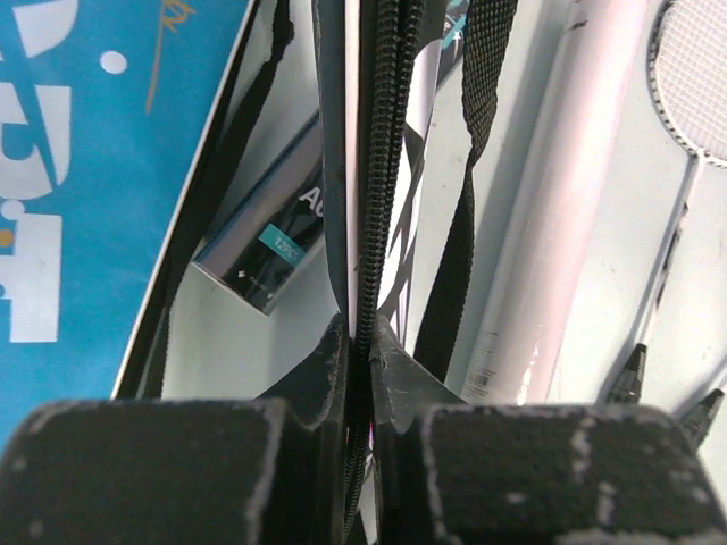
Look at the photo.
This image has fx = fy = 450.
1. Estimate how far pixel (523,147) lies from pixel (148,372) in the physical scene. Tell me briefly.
roughly 37.5 centimeters
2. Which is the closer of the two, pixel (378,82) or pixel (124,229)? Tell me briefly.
Closer: pixel (378,82)
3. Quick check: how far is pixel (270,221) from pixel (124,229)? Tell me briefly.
Roughly 10.0 centimeters in a straight line.
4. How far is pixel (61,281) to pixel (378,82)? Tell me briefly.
About 28.2 centimeters.
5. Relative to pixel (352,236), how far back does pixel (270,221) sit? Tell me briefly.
19.2 centimeters.
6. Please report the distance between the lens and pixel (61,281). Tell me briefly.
28.9 centimeters, roughly.
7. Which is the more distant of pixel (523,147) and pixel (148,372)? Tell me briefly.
Pixel (523,147) is further.
